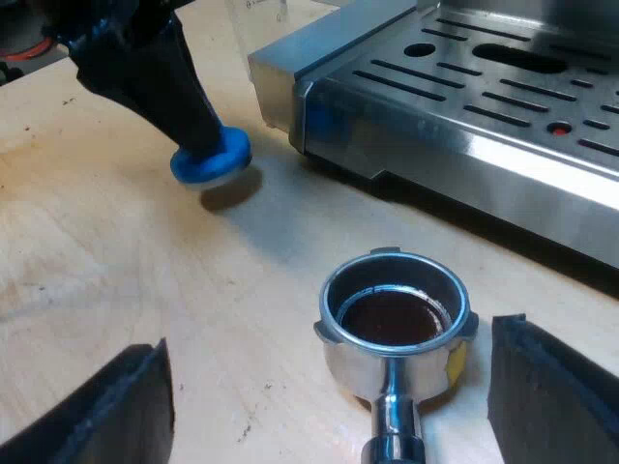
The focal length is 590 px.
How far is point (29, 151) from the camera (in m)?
0.462
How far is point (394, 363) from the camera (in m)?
0.217
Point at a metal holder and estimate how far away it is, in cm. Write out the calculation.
Position in the image: (418, 299)
Edge pixels: (335, 378), (476, 329)
Span in pixels = sqrt((476 - 335)^2 + (378 - 329)^2) = 149 px
True span ≈ 6.0 cm
Depth = focal length * true span / span in pixels = 590 * 6.0 / 149 = 23.8 cm
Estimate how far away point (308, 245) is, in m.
0.329
